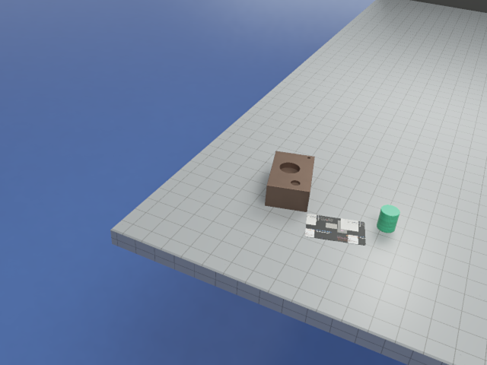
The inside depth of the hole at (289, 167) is 1.0 centimetres.
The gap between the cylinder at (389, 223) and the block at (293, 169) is 10.4 centimetres.
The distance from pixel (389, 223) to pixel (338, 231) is 7.3 centimetres.
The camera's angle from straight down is 56°.
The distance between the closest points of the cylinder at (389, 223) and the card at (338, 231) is 1.7 centimetres.
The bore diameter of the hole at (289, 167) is 3.3 centimetres.
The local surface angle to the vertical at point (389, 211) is 89°.
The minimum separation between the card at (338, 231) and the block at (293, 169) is 0.5 centimetres.
